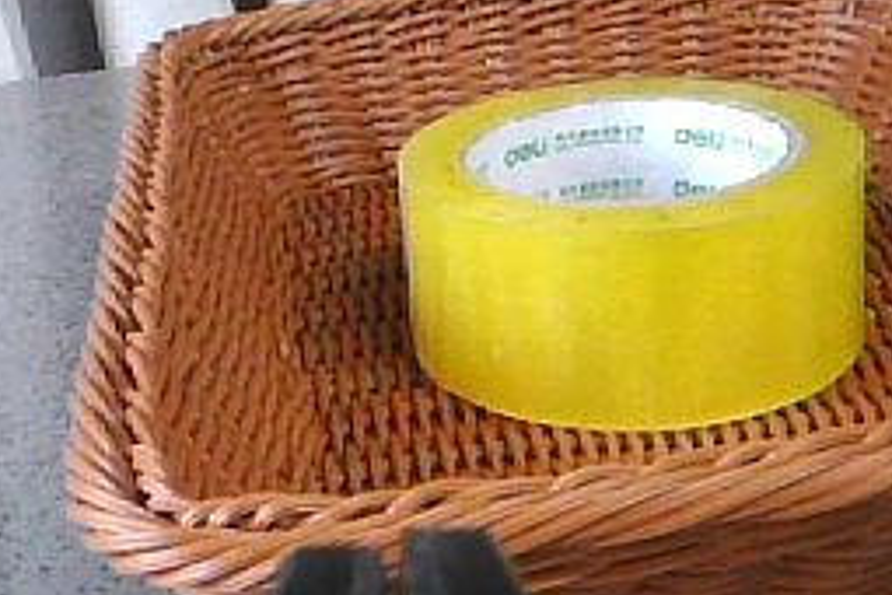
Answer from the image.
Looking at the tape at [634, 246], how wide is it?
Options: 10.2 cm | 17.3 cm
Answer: 10.2 cm
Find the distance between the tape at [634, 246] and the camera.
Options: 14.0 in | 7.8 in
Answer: 14.0 in
